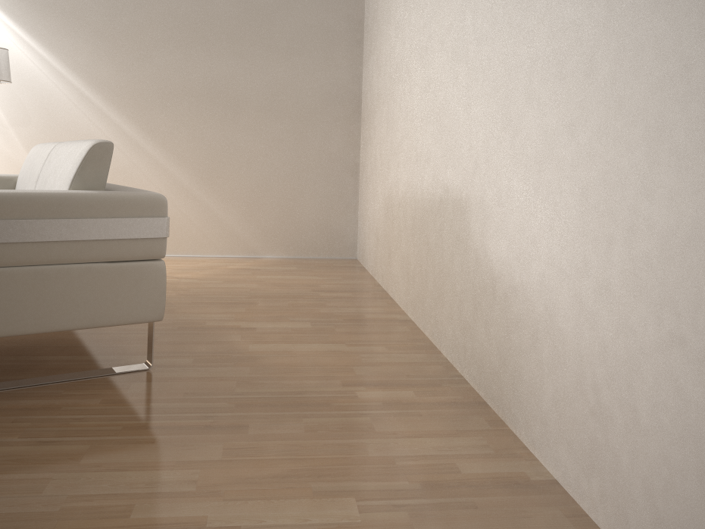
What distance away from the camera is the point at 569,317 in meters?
1.46

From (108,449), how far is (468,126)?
140 cm

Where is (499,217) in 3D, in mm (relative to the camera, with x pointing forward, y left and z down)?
(1885, -417, -135)

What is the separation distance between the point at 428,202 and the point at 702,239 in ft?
5.69

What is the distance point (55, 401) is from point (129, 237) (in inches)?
19.1

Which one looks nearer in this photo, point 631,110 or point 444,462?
point 631,110

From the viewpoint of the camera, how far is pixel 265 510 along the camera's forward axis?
139 centimetres

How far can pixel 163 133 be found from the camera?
14.9 ft

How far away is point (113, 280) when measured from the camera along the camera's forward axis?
1975mm

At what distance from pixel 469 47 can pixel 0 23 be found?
364 cm

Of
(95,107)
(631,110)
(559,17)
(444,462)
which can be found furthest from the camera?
(95,107)

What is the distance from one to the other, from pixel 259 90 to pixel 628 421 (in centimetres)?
384

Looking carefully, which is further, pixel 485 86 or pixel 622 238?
pixel 485 86

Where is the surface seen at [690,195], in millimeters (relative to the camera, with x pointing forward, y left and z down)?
(1028, -527, -108)

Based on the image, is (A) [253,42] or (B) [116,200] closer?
(B) [116,200]

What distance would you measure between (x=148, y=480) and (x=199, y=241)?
3316mm

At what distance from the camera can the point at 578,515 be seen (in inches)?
55.5

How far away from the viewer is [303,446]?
169 cm

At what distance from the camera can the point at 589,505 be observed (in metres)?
1.41

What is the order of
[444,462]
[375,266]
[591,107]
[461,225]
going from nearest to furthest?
[591,107] → [444,462] → [461,225] → [375,266]

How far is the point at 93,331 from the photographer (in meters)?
2.66

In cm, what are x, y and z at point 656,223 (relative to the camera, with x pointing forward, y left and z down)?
(113, -51, -7)

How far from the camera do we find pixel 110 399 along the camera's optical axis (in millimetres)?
1948
